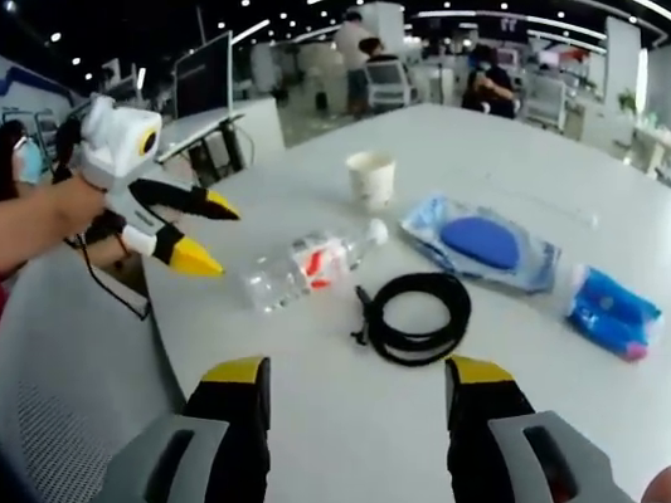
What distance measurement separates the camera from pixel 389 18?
98.26 inches

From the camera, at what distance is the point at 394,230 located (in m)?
0.363

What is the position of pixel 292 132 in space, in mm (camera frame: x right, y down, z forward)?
(-624, -1670, 3477)

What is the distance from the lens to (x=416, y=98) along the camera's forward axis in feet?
8.383

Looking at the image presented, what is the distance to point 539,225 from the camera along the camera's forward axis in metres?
0.320

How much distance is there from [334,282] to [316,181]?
27.5cm

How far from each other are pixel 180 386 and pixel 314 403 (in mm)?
149

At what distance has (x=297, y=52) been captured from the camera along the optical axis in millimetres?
3687

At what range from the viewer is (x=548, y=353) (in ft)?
0.602

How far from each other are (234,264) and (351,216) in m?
0.188

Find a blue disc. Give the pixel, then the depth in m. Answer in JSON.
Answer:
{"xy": [485, 245], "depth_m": 0.294}

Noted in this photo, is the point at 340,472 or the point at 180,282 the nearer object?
the point at 340,472

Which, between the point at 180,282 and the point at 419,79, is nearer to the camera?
the point at 180,282

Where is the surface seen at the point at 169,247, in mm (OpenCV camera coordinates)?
(-143, -3, 198)

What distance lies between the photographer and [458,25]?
2.061m

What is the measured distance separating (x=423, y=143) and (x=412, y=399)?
59.5 cm

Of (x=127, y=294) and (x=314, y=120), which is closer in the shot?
(x=127, y=294)

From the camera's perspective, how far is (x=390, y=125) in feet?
2.542
